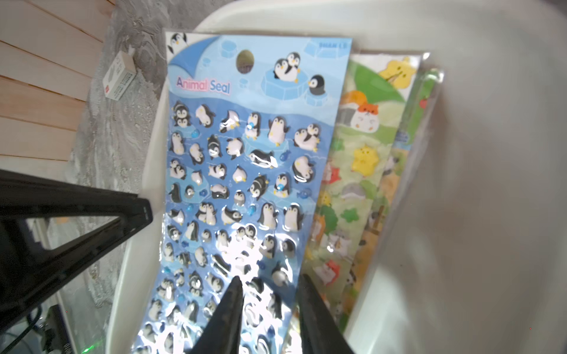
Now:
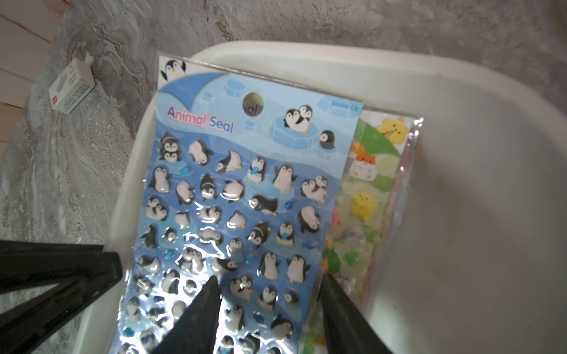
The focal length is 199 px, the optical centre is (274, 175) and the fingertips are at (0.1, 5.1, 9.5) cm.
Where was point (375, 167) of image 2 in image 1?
[377, 117]
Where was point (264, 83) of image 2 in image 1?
[252, 38]
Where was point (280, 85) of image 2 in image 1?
[267, 37]
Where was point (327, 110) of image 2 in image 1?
[315, 53]
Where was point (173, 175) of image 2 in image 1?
[187, 138]
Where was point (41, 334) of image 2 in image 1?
[95, 253]
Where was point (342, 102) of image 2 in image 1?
[329, 42]
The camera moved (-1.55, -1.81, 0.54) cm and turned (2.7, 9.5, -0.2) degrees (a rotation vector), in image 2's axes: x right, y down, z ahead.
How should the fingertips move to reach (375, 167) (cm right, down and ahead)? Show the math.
In image 1: (377, 117)
Lens distortion: small, but non-square pixels can throw off triangulation
Depth ≈ 8.3 cm
Right of the camera = (x - centre x) · depth / focal length = (375 - 274) · 8.3 / 199 = 4.2 cm
Down from the camera = (y - centre y) · depth / focal length = (167 - 175) · 8.3 / 199 = -0.3 cm
From the fingertips = (right, down, depth) - fingertips = (4.2, -0.3, 8.3) - (0.1, 5.1, 9.5) = (4.1, -5.4, -1.2) cm
Between the fingers? no
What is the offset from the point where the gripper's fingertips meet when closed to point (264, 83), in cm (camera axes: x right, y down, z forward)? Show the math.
In image 1: (252, 38)
Lens distortion: small, but non-square pixels can throw off triangulation
Depth ≈ 8.7 cm
Right of the camera ≈ -0.4 cm
Down from the camera ≈ -3.7 cm
From the fingertips = (right, down, depth) - fingertips = (-0.4, -3.7, 8.7) - (0.1, 5.1, 9.5) = (-0.5, -8.8, -0.8) cm
Between the fingers? no
